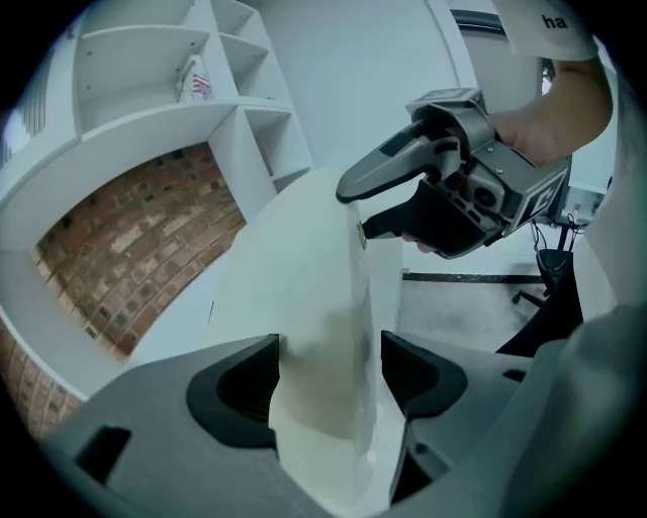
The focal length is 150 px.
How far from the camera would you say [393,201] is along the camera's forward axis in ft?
2.287

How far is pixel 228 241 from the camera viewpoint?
1.960ft

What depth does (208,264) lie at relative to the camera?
20.46 inches

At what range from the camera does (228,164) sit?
0.433 meters

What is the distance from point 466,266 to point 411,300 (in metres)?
0.505

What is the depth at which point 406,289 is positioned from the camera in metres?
1.146

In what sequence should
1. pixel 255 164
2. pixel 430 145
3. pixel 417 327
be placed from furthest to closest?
1. pixel 417 327
2. pixel 255 164
3. pixel 430 145

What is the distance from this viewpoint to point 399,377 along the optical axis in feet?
0.241

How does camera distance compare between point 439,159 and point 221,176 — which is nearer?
point 439,159

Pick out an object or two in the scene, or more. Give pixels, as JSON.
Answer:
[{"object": "board", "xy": [302, 303]}, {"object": "brick wall", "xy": [152, 243]}]

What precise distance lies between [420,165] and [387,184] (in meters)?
0.030

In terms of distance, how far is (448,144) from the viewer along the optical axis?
0.079m

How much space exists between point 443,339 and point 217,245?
1.377 meters

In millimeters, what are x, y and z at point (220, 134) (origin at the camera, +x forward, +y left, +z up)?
(361, 357, 415)

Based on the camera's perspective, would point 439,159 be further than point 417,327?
No

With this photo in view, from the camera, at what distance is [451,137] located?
0.255ft

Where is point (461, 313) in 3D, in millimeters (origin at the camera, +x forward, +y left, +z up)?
(877, -975, -401)

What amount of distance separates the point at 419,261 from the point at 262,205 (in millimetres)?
1107
